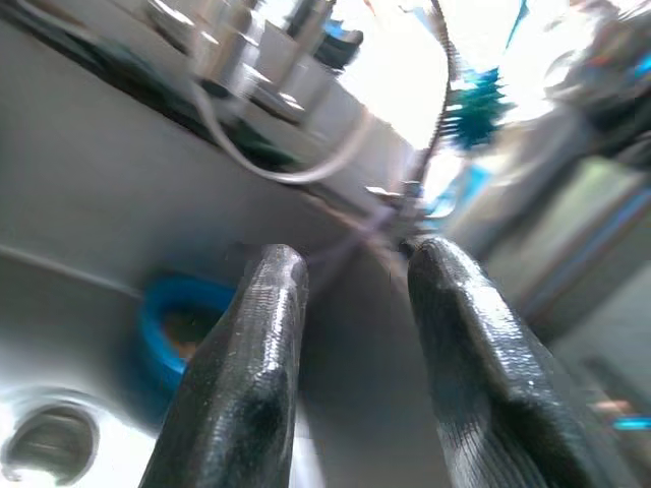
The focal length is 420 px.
**Question:** How far apart are the spot at pixel (559, 46) and the blue bowl @ (168, 315) in real space, point to point, in inches?
**Answer:** ~21.0 inches

**Question:** Between the spot at pixel (401, 156) and the blue bowl @ (168, 315), which is nearer the lens?
**Answer:** the blue bowl @ (168, 315)

**Question:** What is the depth value of the spot at pixel (559, 46), in inches?
**Answer:** ~18.0 inches

**Question:** For this image, determine the depth of the spot at pixel (127, 205). [inches]
**Answer:** ~16.7 inches

**Question:** What margin of depth does the spot at pixel (316, 179) have over the spot at pixel (121, 47), in inches?
**Answer:** ~3.9 inches

**Question:** Estimate how far from the lens the spot at pixel (468, 309) is. [inches]
**Answer:** ~2.7 inches

**Question:** Checking: how far is the spot at pixel (465, 247) from my camera right now, in inches?
**Answer:** ~19.7 inches

